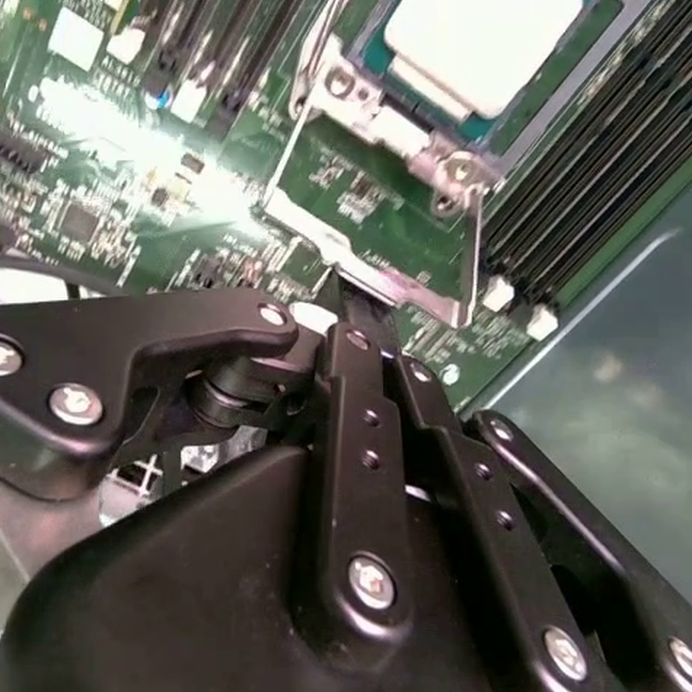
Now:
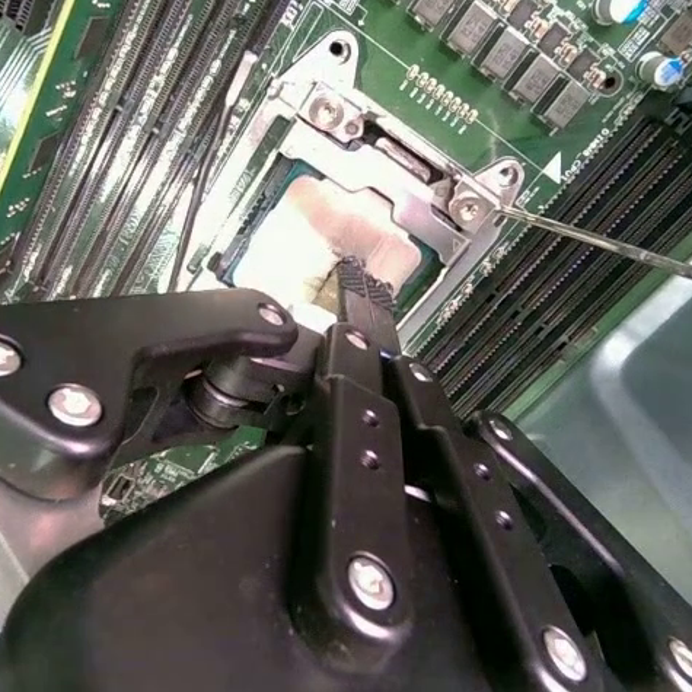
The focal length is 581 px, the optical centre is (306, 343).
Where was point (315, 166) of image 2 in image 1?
out of view
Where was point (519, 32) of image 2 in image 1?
out of view
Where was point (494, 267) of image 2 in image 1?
[648, 30]
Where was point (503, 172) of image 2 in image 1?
out of view
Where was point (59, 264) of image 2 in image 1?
[203, 22]
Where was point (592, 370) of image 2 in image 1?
out of view
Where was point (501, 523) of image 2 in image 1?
on the gripper
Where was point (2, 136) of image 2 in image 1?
out of view
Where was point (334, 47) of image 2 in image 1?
out of view
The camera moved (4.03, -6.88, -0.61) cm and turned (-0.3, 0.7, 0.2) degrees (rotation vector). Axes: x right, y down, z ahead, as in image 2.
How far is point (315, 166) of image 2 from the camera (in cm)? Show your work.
Same point in image 1: out of view, so can't triangulate
Depth by eye: about 14.9 cm
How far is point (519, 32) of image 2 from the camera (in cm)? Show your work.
Same point in image 1: out of view, so can't triangulate
Depth by eye: about 13.6 cm
